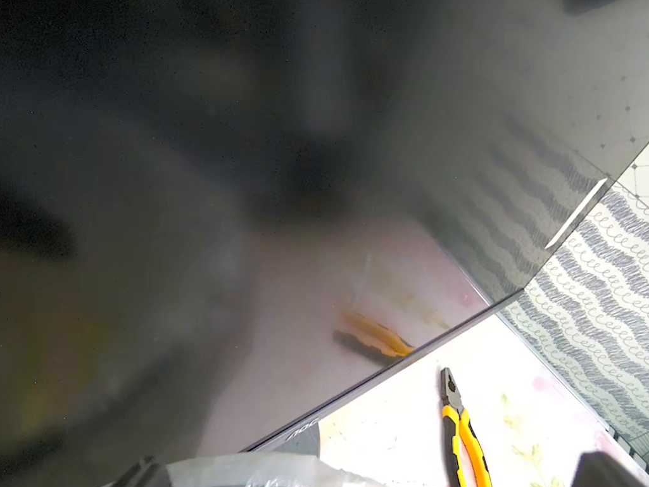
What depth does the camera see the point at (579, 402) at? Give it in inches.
24.8 inches
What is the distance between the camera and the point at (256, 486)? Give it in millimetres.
164 millimetres
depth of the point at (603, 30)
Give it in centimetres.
15.4 centimetres
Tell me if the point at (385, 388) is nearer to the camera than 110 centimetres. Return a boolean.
true
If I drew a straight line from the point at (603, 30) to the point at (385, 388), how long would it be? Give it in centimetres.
45.4 centimetres
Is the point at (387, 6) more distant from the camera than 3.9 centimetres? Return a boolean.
true
